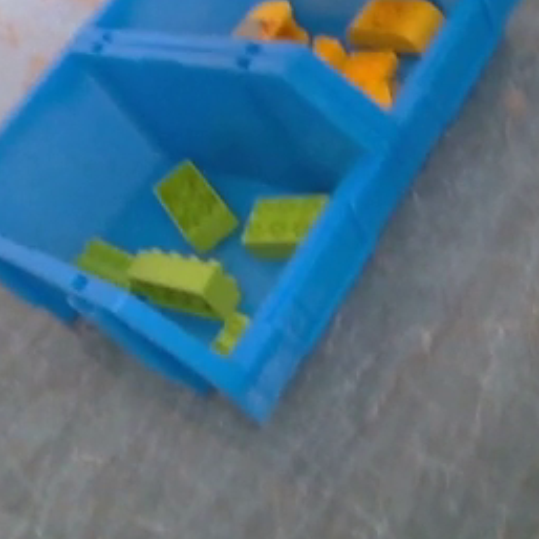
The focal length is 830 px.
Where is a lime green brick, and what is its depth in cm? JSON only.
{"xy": [185, 191], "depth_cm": 53.4}
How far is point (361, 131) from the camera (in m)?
0.420
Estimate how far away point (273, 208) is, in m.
0.485
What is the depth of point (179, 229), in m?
0.512
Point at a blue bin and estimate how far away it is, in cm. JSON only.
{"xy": [152, 91], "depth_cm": 51.8}
